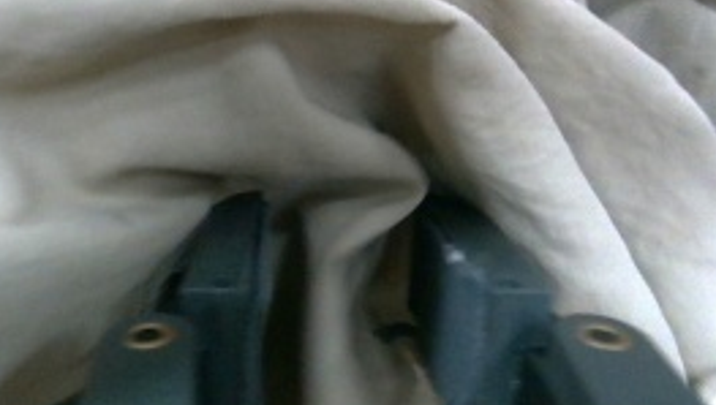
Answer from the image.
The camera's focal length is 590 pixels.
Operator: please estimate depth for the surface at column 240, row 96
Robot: 8.9cm
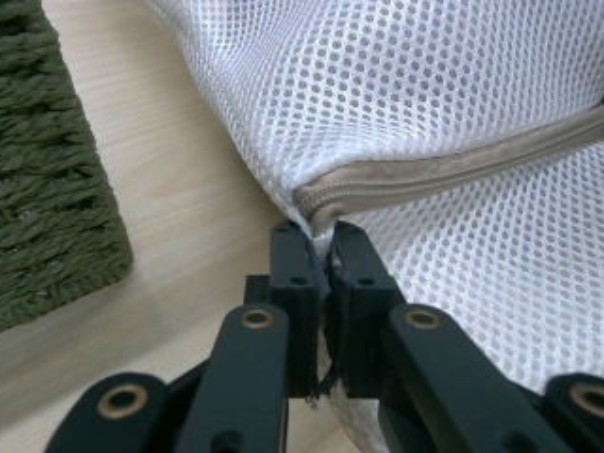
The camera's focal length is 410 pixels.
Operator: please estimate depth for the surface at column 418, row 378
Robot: 6.0cm
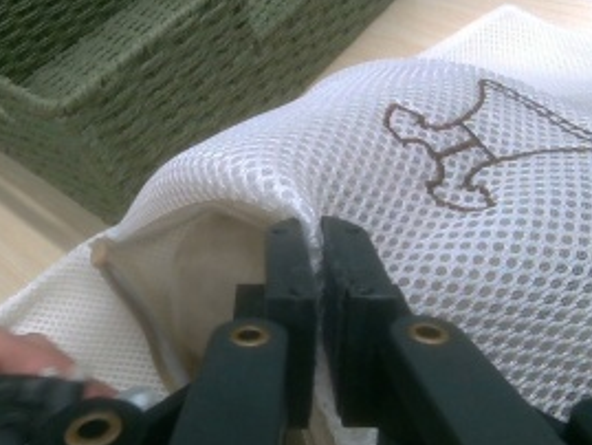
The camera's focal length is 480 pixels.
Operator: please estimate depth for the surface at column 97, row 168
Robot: 26.7cm
